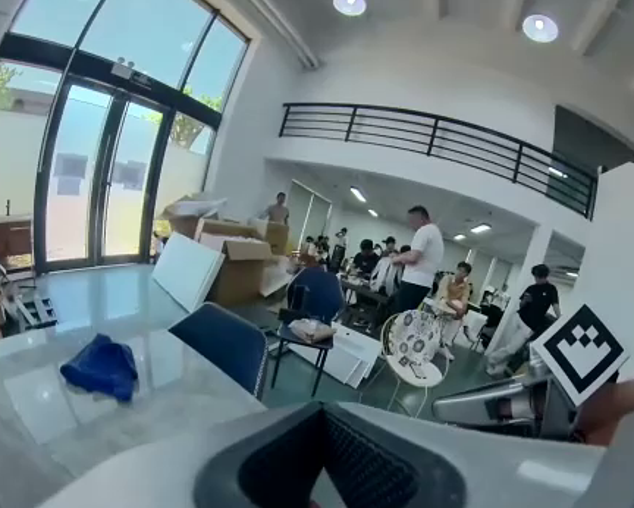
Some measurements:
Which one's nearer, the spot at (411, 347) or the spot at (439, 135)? The spot at (411, 347).
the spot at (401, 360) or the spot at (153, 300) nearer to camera The spot at (401, 360).
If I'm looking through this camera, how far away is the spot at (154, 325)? 1.63 metres.
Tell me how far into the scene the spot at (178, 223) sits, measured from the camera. 2.70 metres.
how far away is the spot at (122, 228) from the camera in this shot 2.61 metres.
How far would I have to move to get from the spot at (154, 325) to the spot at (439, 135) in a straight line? 4.60 metres.
